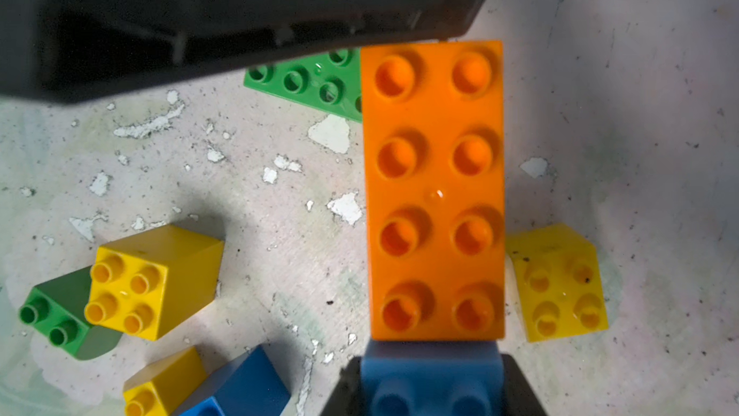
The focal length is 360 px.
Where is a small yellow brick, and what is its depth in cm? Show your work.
Position in the image: (559, 282)
Endpoints: (518, 291), (600, 272)
Size in the image = √((600 − 518)² + (291 − 272)²) = 84 px
Physical size ≈ 3.2 cm
Depth = focal length × physical size ÷ size in the image = 360 × 3.2 ÷ 84 = 13.7 cm
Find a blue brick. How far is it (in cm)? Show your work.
Position in the image: (432, 410)
Endpoints: (364, 407), (503, 407)
Size in the image = 503 − 364 = 139 px
Physical size ≈ 3.0 cm
Depth = focal length × physical size ÷ size in the image = 360 × 3.0 ÷ 139 = 7.8 cm
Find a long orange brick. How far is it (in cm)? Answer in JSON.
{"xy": [435, 194], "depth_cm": 8.2}
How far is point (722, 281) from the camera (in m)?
0.175
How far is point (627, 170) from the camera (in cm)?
17.4
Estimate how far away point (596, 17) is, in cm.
17.1
